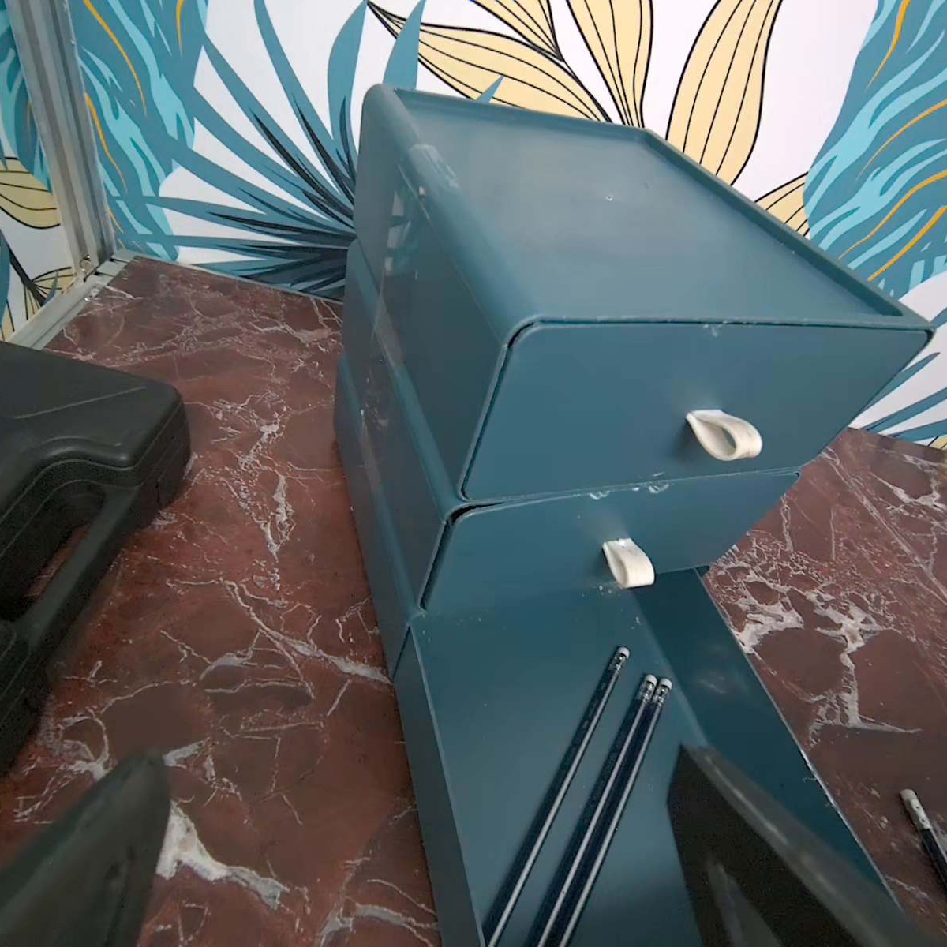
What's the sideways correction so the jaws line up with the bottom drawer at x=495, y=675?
The lateral move that lines the hand up with the bottom drawer at x=495, y=675 is 2 inches right.
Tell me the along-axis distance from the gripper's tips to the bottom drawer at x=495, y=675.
The forward distance from the fingertips along the gripper's axis to the bottom drawer at x=495, y=675 is 7 inches.
